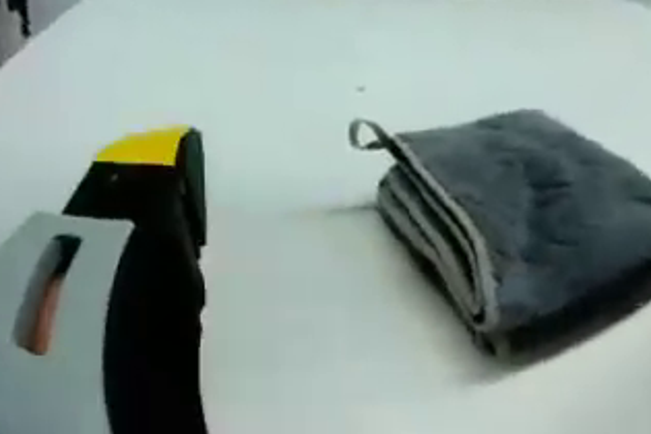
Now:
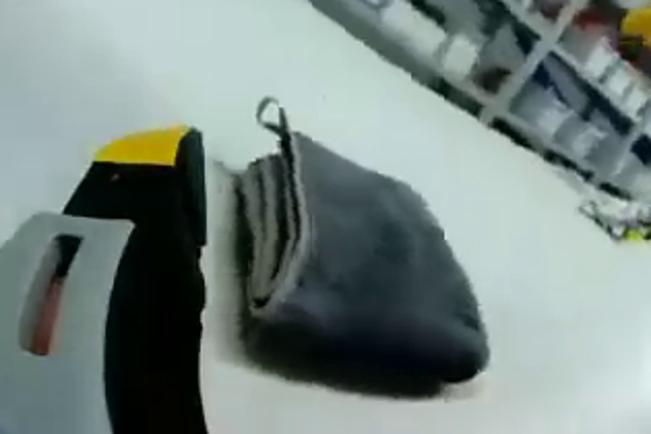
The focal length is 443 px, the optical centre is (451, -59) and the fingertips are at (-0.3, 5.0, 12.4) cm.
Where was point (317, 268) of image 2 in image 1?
[499, 253]
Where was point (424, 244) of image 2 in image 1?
[567, 154]
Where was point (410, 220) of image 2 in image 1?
[539, 140]
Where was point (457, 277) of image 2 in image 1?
[618, 167]
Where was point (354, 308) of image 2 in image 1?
[556, 267]
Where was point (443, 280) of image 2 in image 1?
[606, 177]
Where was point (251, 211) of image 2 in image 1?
[412, 236]
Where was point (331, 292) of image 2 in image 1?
[527, 266]
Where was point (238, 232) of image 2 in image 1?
[412, 259]
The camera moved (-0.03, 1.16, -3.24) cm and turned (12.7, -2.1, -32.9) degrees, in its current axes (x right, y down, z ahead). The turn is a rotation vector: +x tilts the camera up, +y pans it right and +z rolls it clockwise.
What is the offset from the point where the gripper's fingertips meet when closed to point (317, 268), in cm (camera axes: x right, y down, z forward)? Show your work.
Same point in image 1: (499, 253)
Lens distortion: too large to triangulate
Depth by eye ≈ 18.5 cm
Right of the camera ≈ -7.4 cm
Down from the camera ≈ 17.9 cm
From the fingertips = (right, down, depth) - fingertips = (-7.4, 17.9, 18.5) - (-0.3, 5.0, 12.4) = (-7.1, 12.9, 6.1) cm
Is that point where the fingertips would close? no
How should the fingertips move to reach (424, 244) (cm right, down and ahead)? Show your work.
Same point in image 1: (567, 154)
Lens distortion: too large to triangulate
Depth by eye ≈ 28.8 cm
Right of the camera ≈ -2.1 cm
Down from the camera ≈ 23.8 cm
From the fingertips = (right, down, depth) - fingertips = (-2.1, 23.8, 28.8) - (-0.3, 5.0, 12.4) = (-1.8, 18.8, 16.4) cm
Is that point where the fingertips would close? no
